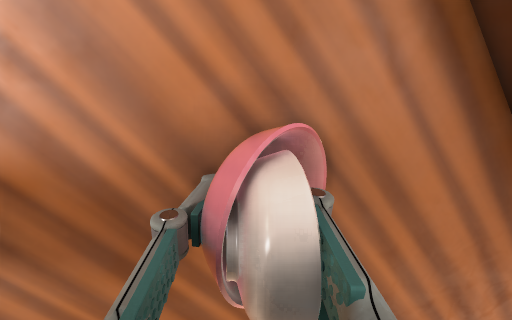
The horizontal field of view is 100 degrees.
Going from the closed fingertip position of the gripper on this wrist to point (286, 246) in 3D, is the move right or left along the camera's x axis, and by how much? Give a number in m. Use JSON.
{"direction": "right", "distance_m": 0.017}

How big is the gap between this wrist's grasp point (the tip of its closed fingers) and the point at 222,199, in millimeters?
46

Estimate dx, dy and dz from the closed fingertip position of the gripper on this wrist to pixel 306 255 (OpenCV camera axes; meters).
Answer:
(0.022, 0.004, -0.064)

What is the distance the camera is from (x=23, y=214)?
14.4 centimetres

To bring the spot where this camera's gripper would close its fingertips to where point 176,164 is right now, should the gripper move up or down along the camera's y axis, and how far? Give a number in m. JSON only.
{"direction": "up", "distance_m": 0.021}

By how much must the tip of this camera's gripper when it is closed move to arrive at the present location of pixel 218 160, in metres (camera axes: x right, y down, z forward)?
(-0.019, -0.024, 0.020)

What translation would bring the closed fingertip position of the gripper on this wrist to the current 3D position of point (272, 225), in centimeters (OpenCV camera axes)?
(1.2, -0.3, -6.0)

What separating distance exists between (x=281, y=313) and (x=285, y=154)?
56 millimetres

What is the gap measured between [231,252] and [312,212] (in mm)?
35

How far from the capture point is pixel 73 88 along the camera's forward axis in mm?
124

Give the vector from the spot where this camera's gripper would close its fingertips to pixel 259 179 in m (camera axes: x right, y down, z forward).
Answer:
(0.009, -0.017, -0.048)

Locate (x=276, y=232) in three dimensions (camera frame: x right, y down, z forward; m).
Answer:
(0.006, 0.023, 0.067)

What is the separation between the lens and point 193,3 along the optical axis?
11.8 centimetres

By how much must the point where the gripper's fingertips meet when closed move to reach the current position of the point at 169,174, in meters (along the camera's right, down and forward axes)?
(-0.052, -0.014, 0.020)

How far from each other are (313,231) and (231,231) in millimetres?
32

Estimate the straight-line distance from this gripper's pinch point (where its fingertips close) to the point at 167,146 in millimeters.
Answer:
62

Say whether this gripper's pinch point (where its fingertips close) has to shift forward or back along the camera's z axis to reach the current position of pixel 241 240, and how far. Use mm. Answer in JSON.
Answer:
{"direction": "back", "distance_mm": 50}

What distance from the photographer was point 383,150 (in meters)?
0.161

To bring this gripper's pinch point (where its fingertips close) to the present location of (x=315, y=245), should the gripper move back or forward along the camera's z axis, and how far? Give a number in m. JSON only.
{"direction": "back", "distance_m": 0.064}

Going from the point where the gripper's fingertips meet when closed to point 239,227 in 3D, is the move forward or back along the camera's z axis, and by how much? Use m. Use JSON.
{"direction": "back", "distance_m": 0.046}
